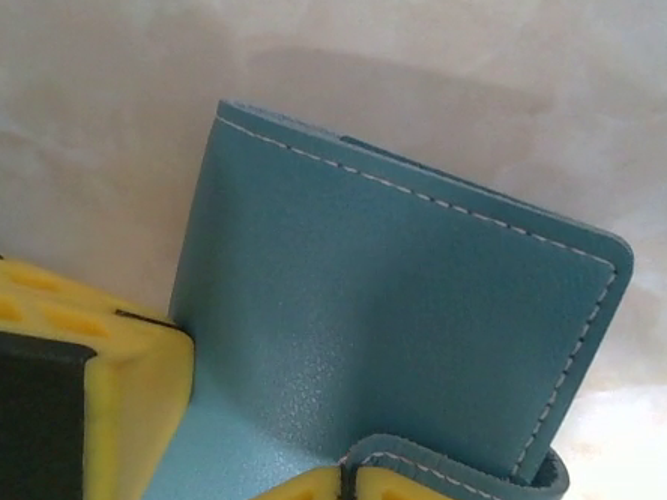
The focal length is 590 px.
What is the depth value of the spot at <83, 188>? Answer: The camera is separated from the spot at <83, 188> by 12.2 cm.
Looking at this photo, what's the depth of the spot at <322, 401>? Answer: From the lens, the spot at <322, 401> is about 10.2 cm away.
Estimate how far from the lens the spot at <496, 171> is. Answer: The spot at <496, 171> lies at roughly 11.3 cm from the camera.
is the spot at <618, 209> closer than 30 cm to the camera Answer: yes
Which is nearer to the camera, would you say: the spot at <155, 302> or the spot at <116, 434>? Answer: From the camera's viewpoint, the closer of the spot at <155, 302> and the spot at <116, 434> is the spot at <116, 434>.
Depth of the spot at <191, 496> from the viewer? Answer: The distance between the lens and the spot at <191, 496> is 11.5 cm.
